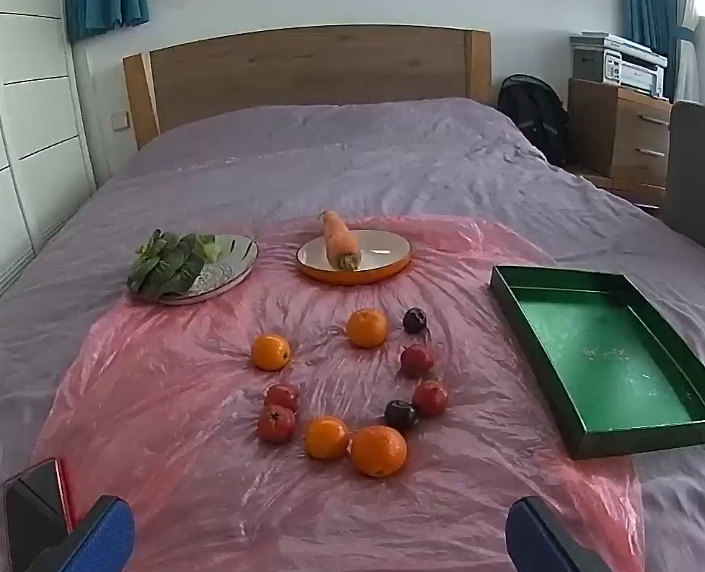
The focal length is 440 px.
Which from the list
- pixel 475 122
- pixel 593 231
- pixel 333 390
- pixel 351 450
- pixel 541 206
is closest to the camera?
pixel 351 450

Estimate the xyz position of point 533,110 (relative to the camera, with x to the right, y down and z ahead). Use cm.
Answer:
(79.7, -80.3, 174.3)

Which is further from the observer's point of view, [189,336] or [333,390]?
[189,336]

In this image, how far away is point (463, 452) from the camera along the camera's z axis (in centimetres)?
33.7

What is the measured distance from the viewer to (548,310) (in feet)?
1.75

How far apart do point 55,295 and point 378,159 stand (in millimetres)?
890

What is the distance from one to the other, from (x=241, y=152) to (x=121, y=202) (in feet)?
1.51

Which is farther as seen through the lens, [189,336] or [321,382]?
[189,336]

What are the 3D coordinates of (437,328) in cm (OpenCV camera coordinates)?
(9.6, 4.6, 49.0)

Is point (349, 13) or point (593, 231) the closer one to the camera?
point (593, 231)

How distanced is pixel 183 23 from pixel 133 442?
185.0 cm

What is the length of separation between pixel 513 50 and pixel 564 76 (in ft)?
0.97

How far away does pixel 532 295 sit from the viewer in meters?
0.56

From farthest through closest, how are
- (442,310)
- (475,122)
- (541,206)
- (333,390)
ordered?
(475,122), (541,206), (442,310), (333,390)

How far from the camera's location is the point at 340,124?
1462 millimetres

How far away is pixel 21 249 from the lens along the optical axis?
1167mm

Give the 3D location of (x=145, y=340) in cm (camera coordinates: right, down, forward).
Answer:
(-24.1, 5.7, 47.3)

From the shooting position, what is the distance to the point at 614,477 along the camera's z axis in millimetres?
296

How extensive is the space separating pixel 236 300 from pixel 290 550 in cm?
35.6

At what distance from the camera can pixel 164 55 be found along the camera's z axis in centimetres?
158.5

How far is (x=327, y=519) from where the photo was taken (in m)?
0.29

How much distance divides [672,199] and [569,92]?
1.28m

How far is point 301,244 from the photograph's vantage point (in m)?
0.72
